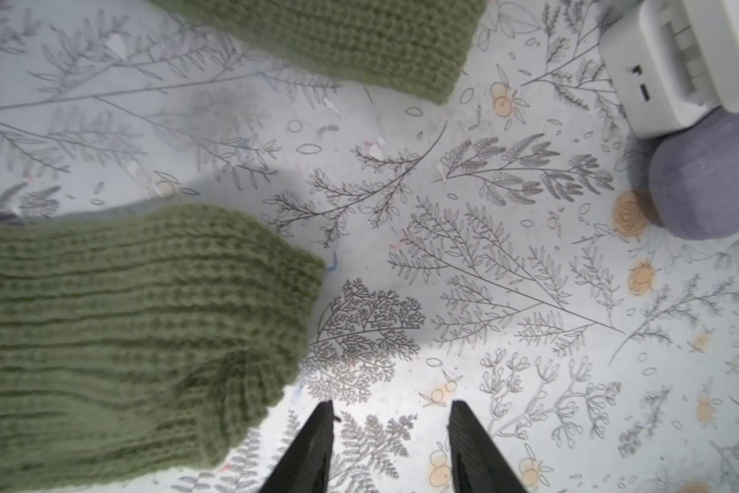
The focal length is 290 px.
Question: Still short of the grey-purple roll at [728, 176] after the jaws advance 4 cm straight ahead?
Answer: yes

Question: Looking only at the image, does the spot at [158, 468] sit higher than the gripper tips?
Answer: no

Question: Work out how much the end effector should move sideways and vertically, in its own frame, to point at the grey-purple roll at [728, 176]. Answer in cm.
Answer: right by 17.2 cm; up by 5.6 cm

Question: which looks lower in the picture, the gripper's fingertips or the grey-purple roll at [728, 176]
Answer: the gripper's fingertips

